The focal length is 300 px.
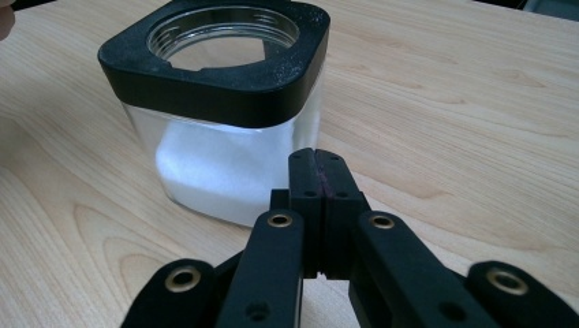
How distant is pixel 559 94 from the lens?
0.749 ft

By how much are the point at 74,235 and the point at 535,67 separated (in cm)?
36.0

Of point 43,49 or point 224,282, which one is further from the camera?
point 43,49

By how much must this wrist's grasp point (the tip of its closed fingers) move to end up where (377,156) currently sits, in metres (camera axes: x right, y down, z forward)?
(0.045, -0.011, 0.070)

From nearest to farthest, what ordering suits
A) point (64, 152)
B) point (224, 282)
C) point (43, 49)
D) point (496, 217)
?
point (224, 282), point (496, 217), point (64, 152), point (43, 49)

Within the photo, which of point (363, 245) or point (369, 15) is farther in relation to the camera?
point (369, 15)

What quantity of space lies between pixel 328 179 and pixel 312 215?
0.013 m

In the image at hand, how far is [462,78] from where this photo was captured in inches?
9.61

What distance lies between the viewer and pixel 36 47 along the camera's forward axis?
28.0cm

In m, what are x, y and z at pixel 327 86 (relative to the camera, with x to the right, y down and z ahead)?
(0.030, -0.061, 0.234)

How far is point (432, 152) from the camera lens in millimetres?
185

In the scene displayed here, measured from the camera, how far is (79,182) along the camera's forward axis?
16.6cm

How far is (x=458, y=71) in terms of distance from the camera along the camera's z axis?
0.252 m

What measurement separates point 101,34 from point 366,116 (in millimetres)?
279

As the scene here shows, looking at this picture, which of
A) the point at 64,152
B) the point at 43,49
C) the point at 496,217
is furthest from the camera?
the point at 43,49

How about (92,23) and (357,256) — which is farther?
(92,23)

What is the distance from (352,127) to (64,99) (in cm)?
21.4

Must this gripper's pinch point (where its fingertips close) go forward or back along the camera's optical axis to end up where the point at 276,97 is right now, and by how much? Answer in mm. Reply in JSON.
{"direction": "back", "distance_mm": 24}

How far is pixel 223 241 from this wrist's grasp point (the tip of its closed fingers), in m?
0.058

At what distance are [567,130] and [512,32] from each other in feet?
0.530

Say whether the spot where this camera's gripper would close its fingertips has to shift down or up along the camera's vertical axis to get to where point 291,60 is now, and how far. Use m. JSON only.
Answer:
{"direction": "up", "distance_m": 0.040}

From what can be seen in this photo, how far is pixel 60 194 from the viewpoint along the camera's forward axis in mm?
160

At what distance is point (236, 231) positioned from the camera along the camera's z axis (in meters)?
0.145

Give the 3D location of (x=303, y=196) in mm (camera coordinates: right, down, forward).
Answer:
(4, 9, 79)

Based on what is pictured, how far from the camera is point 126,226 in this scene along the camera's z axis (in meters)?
0.147

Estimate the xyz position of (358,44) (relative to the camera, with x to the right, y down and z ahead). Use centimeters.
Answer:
(6.7, -11.5, 28.5)

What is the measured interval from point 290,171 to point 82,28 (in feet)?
1.116
